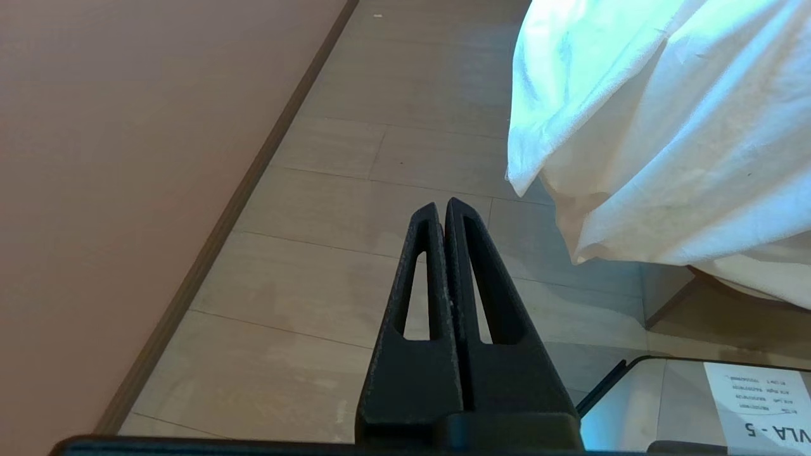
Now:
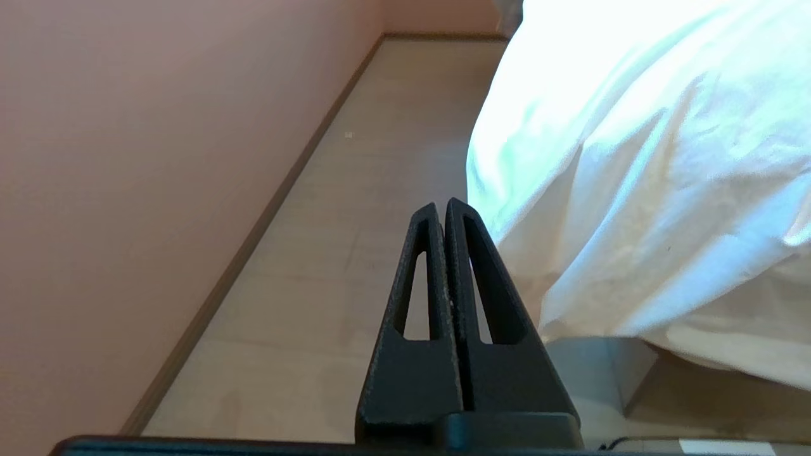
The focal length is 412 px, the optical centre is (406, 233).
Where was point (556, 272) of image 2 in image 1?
[606, 192]
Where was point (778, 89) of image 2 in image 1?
out of view
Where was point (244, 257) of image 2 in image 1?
[269, 150]
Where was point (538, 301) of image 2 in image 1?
[579, 221]
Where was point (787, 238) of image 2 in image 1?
out of view
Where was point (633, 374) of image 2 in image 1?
[663, 290]
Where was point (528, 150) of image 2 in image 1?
[594, 44]
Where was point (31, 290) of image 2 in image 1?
[60, 182]
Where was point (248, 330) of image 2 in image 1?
[276, 224]
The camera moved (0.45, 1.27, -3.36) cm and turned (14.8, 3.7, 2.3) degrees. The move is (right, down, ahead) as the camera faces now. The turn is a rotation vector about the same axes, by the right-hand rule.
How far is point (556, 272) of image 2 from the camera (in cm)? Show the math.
In image 1: (606, 192)
Lens distortion: small
Without the rotation = (606, 192) rotated by (-14.8, -3.7, -2.3) degrees = (575, 291)
Parallax in x = 575 − 556 = 19 px
Pixels from centre = 575 − 406 = 169 px
Depth = (focal length × move right − pixels from centre × move ahead) ÷ parallax = (412 × 0.45 − 169 × (-3.36)) ÷ 19 = (185.4 − (-567.84)) ÷ 19 = 753.24 ÷ 19 = 39.6 cm
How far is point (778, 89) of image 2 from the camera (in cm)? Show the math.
In image 1: out of view, so can't triangulate
Depth by eye ≈ 28.5 cm
